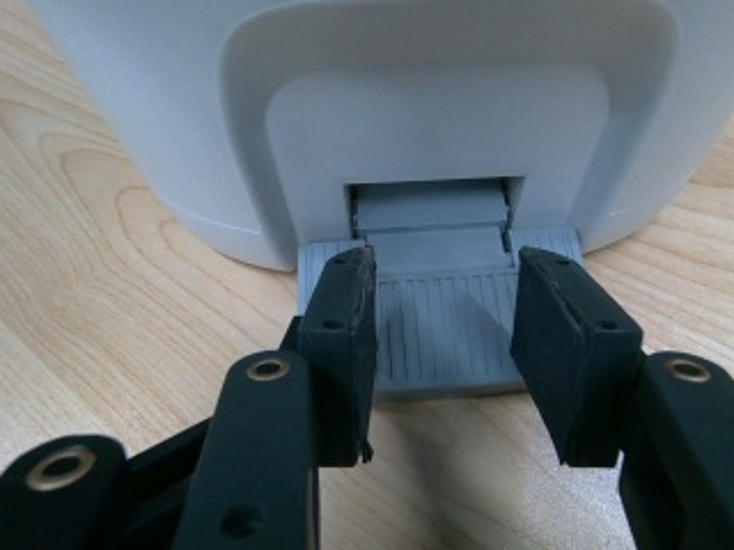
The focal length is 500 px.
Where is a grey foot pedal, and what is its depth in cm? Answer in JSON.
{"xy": [443, 264], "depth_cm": 10.4}
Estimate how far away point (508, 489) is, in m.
0.104
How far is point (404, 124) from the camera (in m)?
0.094
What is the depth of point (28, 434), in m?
0.111
